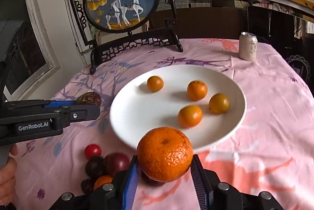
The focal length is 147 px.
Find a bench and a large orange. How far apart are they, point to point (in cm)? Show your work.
Bench: at (287, 132), depth ≈ 19.7 cm
Large orange: at (165, 153), depth ≈ 10.2 cm
Gap across the image ≈ 22.0 cm
Depth gap = 19.7 - 10.2 = 9.5 cm
Straight-line distance = √(gap across the image² + depth gap²) = √(22.0² + 9.5²) = 24.0 cm
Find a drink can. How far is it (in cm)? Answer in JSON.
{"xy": [247, 45], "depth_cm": 37.8}
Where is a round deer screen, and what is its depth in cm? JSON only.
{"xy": [120, 1], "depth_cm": 41.2}
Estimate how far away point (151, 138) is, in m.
0.111
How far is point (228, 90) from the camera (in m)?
0.279
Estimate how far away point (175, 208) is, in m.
0.165
